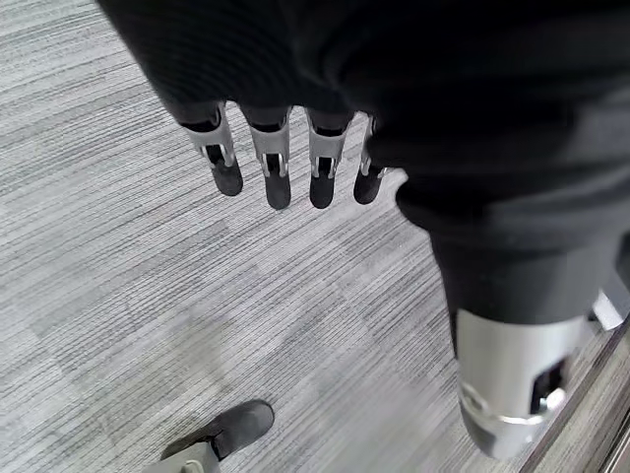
If I'm looking through this camera, how far away is point [510, 401], in meters? Roughly is fine. Just the number.
0.08
If I'm looking through this camera, how far away is point [379, 101], in meters? Roughly is fine. Just the number.
0.06
If I'm looking through this camera, how far away is point [91, 122], in meters? Roughly is fine. Just the number.
0.53
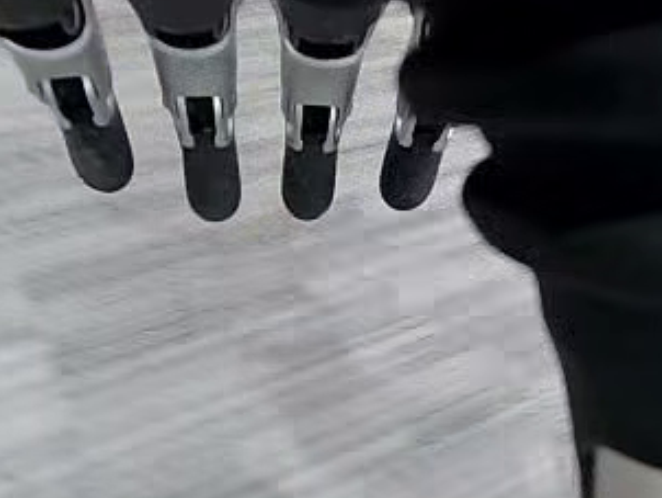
If I'm looking through this camera, how far away is point [25, 119], in meters? Roughly is fine. Just the number.
0.57
If I'm looking through this camera, how far away is point [69, 47], in meters? Roughly is fine. Just the number.
0.13
If I'm looking through this camera, how far away is point [623, 437], in meters? Roughly is fine. Just the number.
0.07
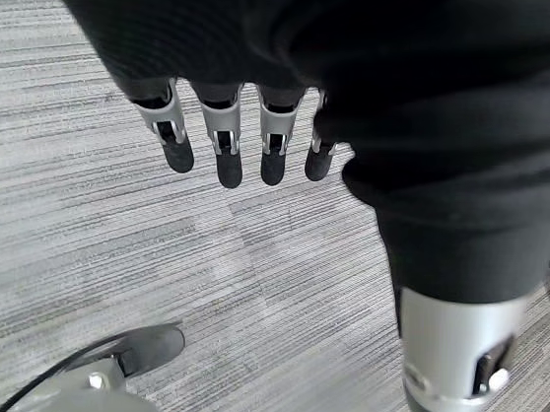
If I'm looking through this camera, how far away is point [273, 311], in meters? Roughly is fine. Just the number.
0.54
If I'm looking through this camera, how far away is point [38, 143], in meters? Roughly is fine. Just the number.
0.49
If I'm looking through this camera, how far away is point [436, 348], in meters? Roughly is fine. Just the number.
0.07
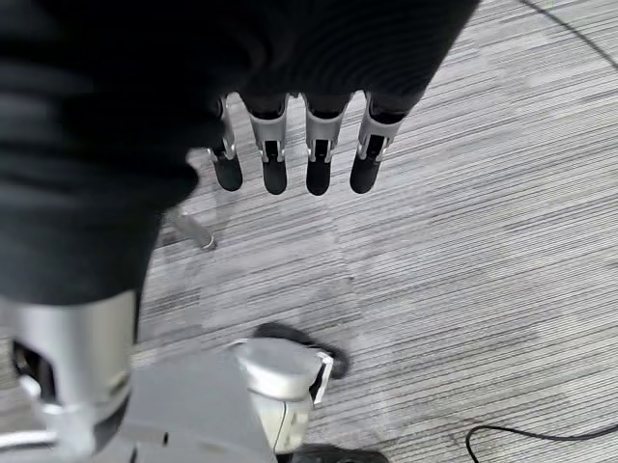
If I'm looking through this camera, how far away is point [594, 383], in meters? Roughly is fine. Just the number.
0.50
If I'm looking through this camera, how far away is point [355, 400], in meters? Roughly is fine. Just the number.
0.53
If I'm looking through this camera, how far away is point [598, 366], in meters? Roughly is fine. Just the number.
0.50
